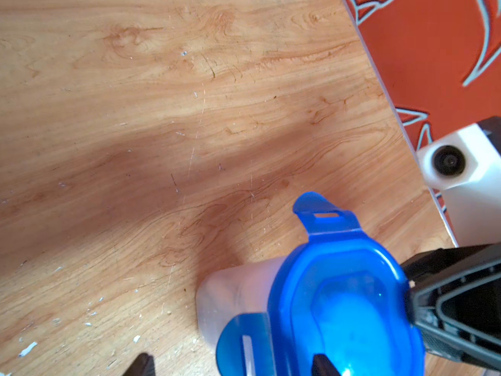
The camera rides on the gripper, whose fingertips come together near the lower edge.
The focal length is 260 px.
Along the approach axis only, how far from the fingertips to the blue lid near 340,284?
(A) 5 centimetres
(B) 3 centimetres
Answer:
B
On which side, left or right, of the fingers is the blue lid near 340,284?
(A) left
(B) right
Answer:
B
Vertically, in the gripper's view, how far is the blue lid near 340,284 from the jaws' center line? (Unit: centimetres)
Answer:
1 centimetre up
